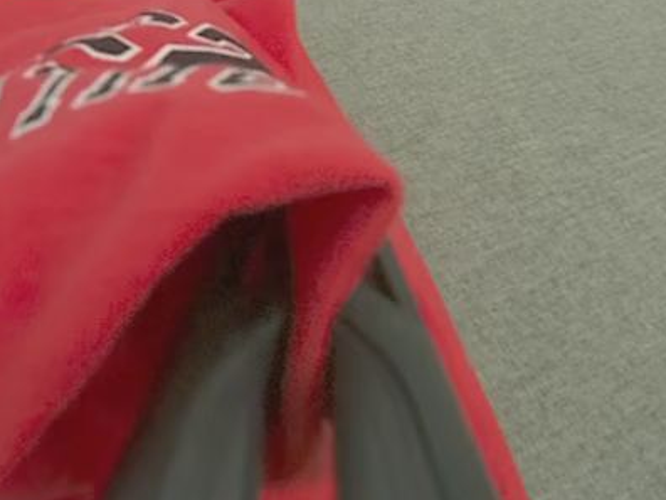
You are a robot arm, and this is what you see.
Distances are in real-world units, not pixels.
> Tell me the distance between point (456,201) and point (641,293).
About 6.0 centimetres apart.
> Tell me the distance between point (644,285) and point (644,206).
About 3.0 centimetres apart.
> Tell me the distance between point (607,313) and point (641,243).
About 3.0 centimetres apart.
> depth from camera for point (641,243)
Looks like 26.8 centimetres.
> Where along the depth axis is point (641,293), counting from the camera?
Looks like 25.9 centimetres.
